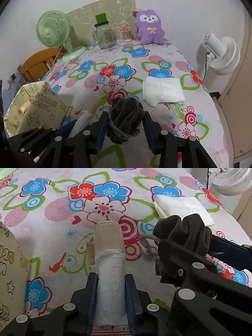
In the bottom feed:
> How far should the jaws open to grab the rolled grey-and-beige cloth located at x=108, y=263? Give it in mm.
21 mm.
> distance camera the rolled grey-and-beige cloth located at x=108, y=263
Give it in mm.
119 mm.
